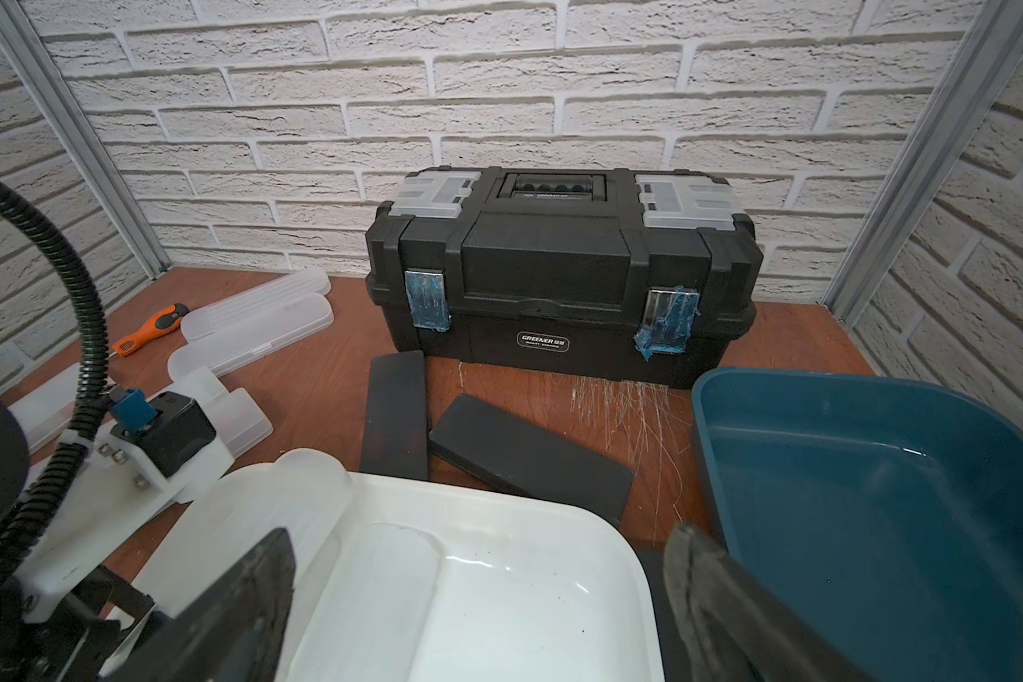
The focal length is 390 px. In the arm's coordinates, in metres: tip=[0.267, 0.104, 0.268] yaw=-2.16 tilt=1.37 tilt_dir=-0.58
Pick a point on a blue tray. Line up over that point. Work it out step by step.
Blue tray: pixel (732, 406)
Where the gripper would land: below the picture
Gap right in the picture ≈ 0.239 m
Gap up in the picture ≈ 0.224 m
Picture right, in the arm's axes = (cos(yaw), sin(yaw)) = (cos(-2.16), sin(-2.16)) = (-0.556, -0.831)
Picture up, in the arm's axes = (-sin(yaw), cos(yaw)) = (0.831, -0.556)
Move = gap right × picture right + gap up × picture up = 0.239 × (-0.556, -0.831) + 0.224 × (0.831, -0.556) = (0.053, -0.323) m
New position = tip + move = (0.267, 0.104) + (0.053, -0.323) = (0.320, -0.219) m
Distance to move = √(0.053² + (-0.323)²) = 0.327 m
Lined up before the move (within 0.02 m)? 0.327 ≥ 0.02, so no
